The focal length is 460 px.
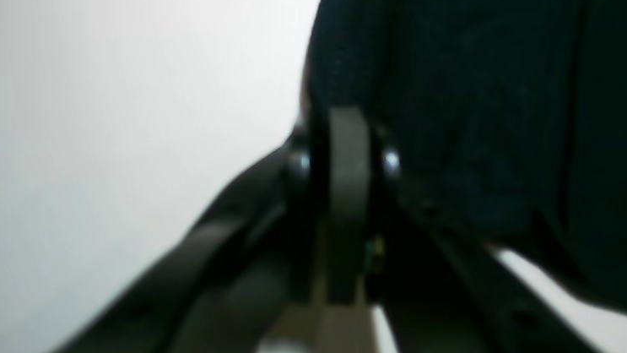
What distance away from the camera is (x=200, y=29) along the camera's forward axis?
0.142m

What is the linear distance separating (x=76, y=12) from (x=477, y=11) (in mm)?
127

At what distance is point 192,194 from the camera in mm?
134

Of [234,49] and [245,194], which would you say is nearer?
[245,194]

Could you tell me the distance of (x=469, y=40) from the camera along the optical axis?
0.147 m

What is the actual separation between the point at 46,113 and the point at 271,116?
6.6cm

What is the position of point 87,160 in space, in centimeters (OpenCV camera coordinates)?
(-6.6, -0.5, 13.6)

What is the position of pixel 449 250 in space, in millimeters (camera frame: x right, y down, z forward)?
(23, 12, 76)

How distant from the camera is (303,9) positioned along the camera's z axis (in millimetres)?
143

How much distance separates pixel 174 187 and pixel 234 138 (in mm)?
22

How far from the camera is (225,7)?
0.143 meters

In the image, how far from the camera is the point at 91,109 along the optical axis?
13.7 centimetres

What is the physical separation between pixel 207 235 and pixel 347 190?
33 millimetres

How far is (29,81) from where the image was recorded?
0.452 ft

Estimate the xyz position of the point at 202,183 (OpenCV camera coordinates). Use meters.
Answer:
(-0.032, 0.002, 0.134)

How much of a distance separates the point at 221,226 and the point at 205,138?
6.1 centimetres

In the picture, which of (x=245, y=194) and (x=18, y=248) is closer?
(x=245, y=194)

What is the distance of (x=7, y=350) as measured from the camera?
130mm

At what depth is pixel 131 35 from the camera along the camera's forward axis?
141 mm

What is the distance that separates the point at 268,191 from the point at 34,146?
86mm
